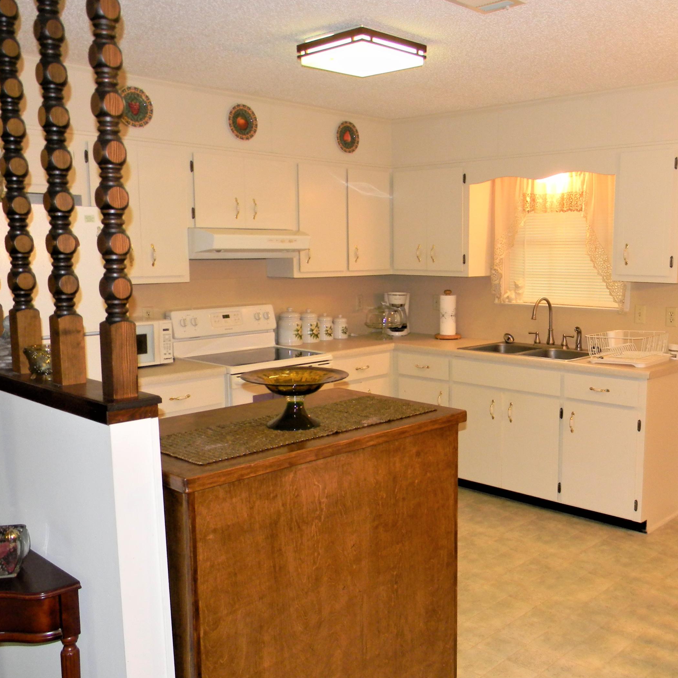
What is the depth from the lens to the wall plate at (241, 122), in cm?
464.4
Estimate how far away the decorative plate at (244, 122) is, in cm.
464.4
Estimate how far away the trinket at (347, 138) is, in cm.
531.1
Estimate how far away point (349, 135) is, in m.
5.299
